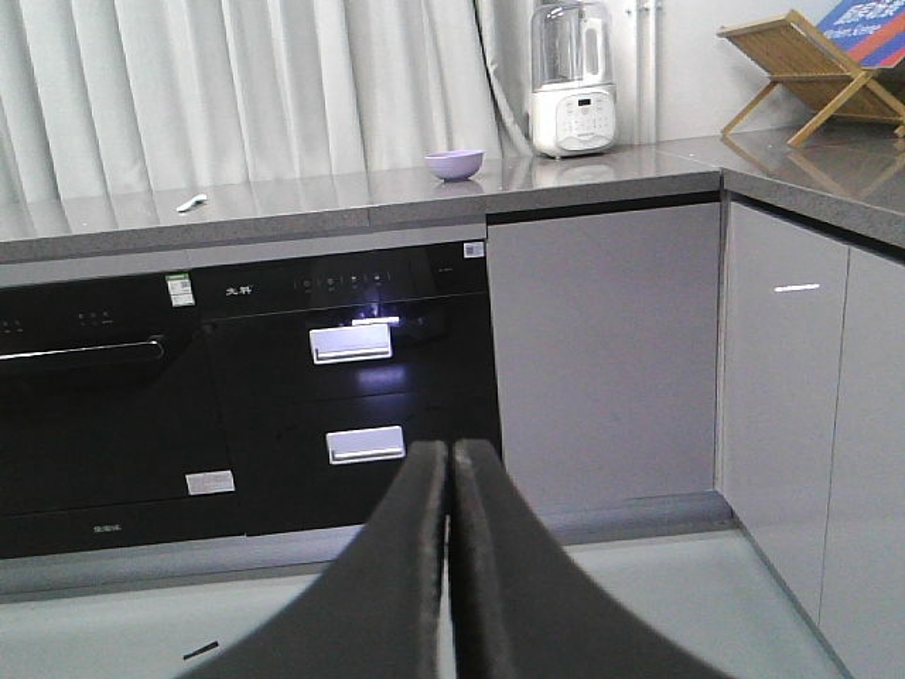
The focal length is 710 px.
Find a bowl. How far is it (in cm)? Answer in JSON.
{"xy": [454, 166], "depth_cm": 156.0}
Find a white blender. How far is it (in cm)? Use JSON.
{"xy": [573, 88], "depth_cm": 167.3}
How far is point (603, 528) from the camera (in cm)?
165.4
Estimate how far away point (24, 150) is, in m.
1.976
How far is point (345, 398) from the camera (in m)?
1.475
